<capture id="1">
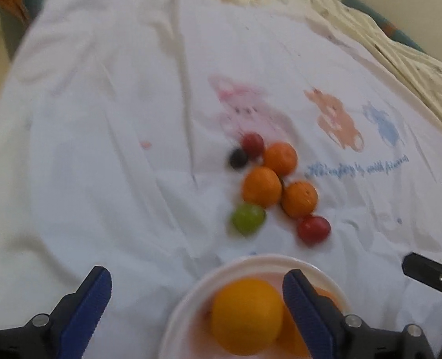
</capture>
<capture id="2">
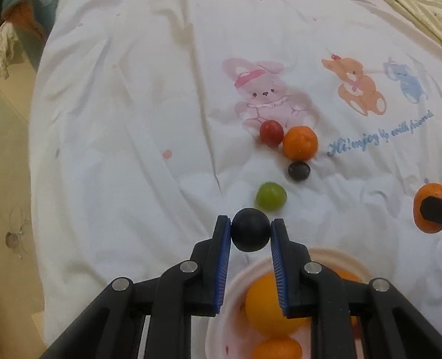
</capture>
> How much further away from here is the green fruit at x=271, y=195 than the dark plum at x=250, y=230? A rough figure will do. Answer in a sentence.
The camera's distance to the green fruit at x=271, y=195 is greater than its distance to the dark plum at x=250, y=230 by 0.11m.
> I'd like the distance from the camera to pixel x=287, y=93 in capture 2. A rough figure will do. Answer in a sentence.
The camera sees pixel x=287, y=93 in capture 2 at a depth of 0.30m.
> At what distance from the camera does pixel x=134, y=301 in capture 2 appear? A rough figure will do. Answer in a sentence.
The picture puts pixel x=134, y=301 in capture 2 at a depth of 0.07m.
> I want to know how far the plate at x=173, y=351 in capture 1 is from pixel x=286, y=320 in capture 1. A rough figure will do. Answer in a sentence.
Going straight from the plate at x=173, y=351 in capture 1 to pixel x=286, y=320 in capture 1 covers 0.09m.
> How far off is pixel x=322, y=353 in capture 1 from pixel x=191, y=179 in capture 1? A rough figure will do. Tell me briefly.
Straight-line distance, pixel x=191, y=179 in capture 1 to pixel x=322, y=353 in capture 1: 0.21m.
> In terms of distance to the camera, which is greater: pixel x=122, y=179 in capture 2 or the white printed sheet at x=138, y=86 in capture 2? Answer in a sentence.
Of pixel x=122, y=179 in capture 2 and the white printed sheet at x=138, y=86 in capture 2, the more remote from the camera is the white printed sheet at x=138, y=86 in capture 2.
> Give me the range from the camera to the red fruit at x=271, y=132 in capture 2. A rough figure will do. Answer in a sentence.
The z-distance from the camera to the red fruit at x=271, y=132 in capture 2 is 0.26m.
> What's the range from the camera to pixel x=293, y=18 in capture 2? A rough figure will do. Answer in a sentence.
The camera sees pixel x=293, y=18 in capture 2 at a depth of 0.37m.
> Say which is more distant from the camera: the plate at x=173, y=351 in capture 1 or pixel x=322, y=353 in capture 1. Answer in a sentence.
Between the plate at x=173, y=351 in capture 1 and pixel x=322, y=353 in capture 1, the object deeper in the scene is the plate at x=173, y=351 in capture 1.
